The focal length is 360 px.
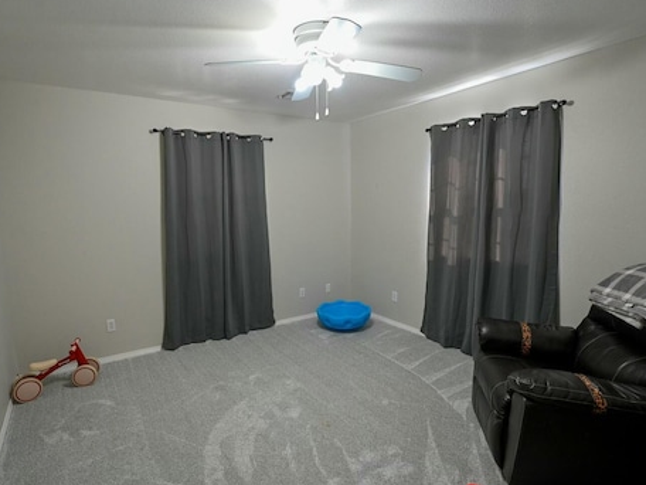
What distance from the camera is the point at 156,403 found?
2.50 meters

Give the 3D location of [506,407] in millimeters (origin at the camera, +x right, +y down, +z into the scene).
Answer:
(869, 794, 1800)

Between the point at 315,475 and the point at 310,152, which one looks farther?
the point at 310,152

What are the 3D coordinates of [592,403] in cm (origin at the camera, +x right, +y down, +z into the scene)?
(110, 66, 157)

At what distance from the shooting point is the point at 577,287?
2800mm

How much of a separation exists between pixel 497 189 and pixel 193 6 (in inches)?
104

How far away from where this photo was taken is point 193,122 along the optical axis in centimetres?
349

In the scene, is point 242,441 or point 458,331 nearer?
point 242,441

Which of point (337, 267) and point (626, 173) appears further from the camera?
point (337, 267)

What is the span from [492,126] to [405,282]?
1.75 metres

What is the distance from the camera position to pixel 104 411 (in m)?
2.37

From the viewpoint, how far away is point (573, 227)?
9.15ft

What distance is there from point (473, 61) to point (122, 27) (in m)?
2.34

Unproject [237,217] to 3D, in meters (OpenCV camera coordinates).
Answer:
(-0.91, -0.25, 3.70)

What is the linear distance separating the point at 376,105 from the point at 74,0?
279 cm

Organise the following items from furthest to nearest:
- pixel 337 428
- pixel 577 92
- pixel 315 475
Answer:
pixel 577 92
pixel 337 428
pixel 315 475

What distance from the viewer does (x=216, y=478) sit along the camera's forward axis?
5.95 feet

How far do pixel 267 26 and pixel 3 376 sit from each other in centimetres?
285

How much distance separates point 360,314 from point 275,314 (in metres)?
0.98

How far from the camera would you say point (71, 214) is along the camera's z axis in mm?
2957

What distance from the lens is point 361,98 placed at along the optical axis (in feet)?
11.6

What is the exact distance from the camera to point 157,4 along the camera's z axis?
5.72ft

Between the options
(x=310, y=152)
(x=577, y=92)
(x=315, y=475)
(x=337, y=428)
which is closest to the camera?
(x=315, y=475)
